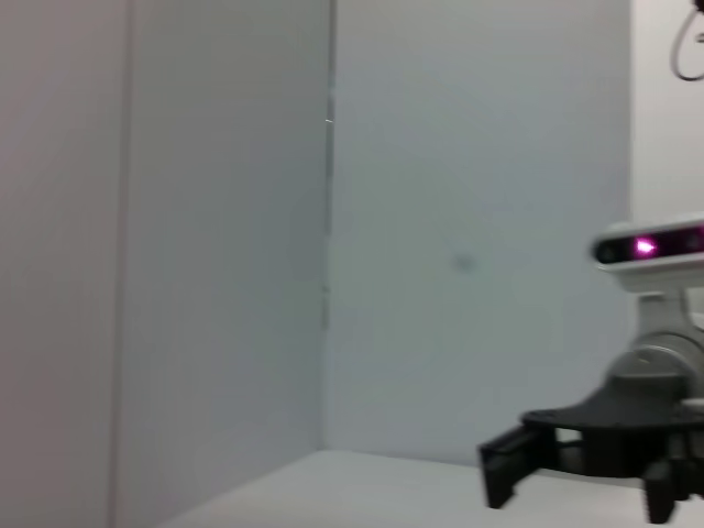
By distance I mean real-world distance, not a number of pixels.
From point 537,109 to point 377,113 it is 203 millimetres.
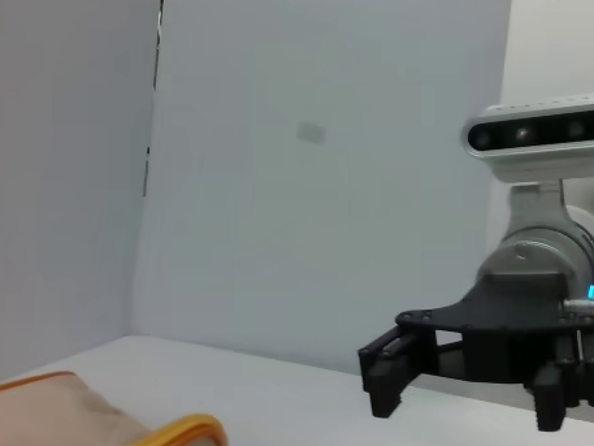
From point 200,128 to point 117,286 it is 207 millimetres.
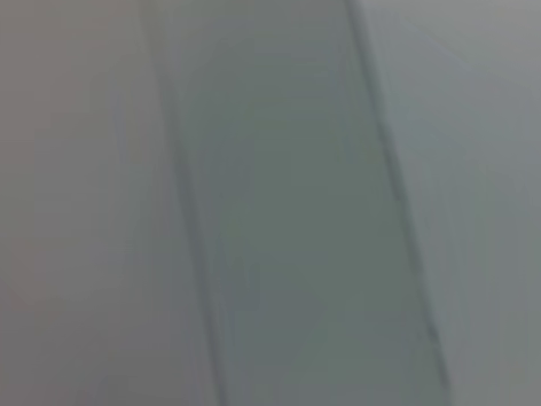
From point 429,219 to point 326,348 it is 245 millimetres.
